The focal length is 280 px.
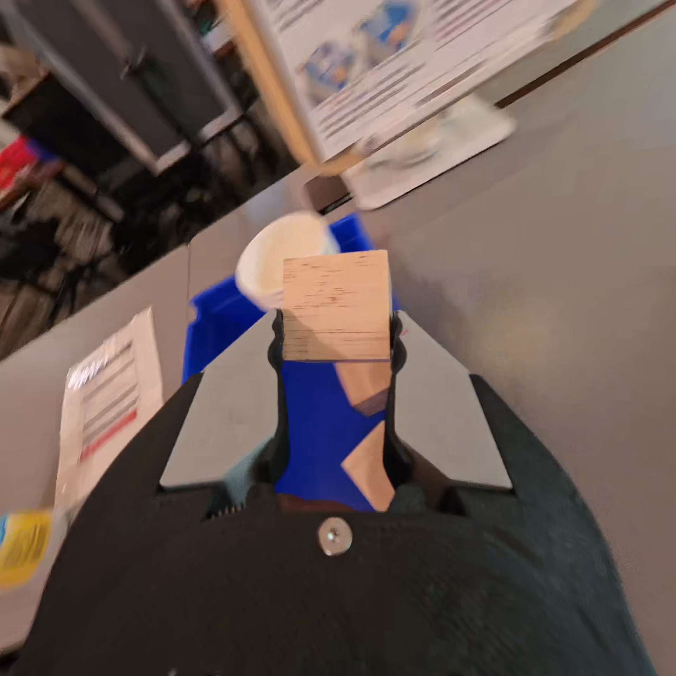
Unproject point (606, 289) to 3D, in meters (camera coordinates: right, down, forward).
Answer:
(0.246, -0.044, 0.260)

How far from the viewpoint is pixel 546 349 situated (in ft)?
0.849

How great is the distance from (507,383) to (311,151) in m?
0.316

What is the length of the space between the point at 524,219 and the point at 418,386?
33.8 cm

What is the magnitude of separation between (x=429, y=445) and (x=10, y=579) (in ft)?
1.813

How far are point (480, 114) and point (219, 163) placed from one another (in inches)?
109.12

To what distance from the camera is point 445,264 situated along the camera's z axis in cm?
34.0

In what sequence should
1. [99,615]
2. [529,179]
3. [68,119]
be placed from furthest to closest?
[68,119] → [529,179] → [99,615]

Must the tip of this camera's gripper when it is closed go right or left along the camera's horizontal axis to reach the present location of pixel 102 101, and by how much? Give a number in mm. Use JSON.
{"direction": "left", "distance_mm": 447}

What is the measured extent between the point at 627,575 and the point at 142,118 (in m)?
0.921

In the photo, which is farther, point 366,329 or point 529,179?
point 529,179

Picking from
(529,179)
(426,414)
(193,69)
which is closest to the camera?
(426,414)

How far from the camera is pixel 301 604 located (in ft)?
0.138

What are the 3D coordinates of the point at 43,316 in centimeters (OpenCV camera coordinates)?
(-278.3, -20.2, 268.3)

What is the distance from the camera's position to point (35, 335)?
2.578m

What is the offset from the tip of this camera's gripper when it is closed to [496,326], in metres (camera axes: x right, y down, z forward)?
(0.160, 0.003, 0.132)

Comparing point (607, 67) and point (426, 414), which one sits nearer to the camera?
point (426, 414)

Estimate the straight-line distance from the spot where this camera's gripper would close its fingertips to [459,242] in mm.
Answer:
264

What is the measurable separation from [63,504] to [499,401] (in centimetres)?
60.0

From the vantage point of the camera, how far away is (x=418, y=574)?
0.149ft

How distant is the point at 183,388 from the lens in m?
0.086

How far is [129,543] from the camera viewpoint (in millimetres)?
52

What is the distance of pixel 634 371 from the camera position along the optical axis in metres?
0.227

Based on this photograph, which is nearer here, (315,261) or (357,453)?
(315,261)

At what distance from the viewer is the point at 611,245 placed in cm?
27.5

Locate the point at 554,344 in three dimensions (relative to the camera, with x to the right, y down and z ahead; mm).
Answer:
(197, 6, 258)

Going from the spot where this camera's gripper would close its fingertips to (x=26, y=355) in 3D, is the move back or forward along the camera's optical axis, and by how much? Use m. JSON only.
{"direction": "forward", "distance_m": 0.530}
